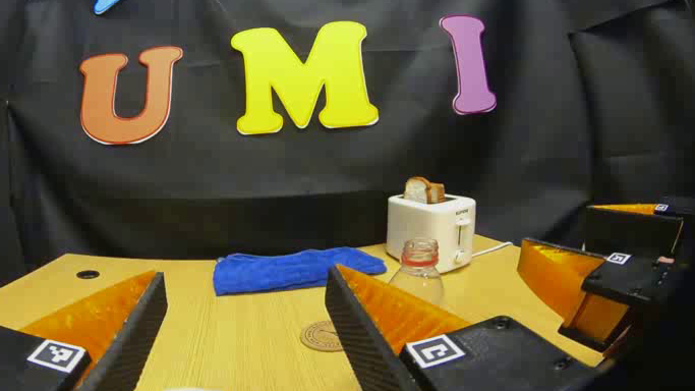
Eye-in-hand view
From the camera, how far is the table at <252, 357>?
35.8 centimetres
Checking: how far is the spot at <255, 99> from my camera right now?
69.1 centimetres
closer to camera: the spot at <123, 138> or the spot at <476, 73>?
the spot at <123, 138>
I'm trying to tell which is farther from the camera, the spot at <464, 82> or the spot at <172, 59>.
the spot at <464, 82>
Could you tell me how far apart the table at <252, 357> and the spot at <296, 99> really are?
60.3 centimetres
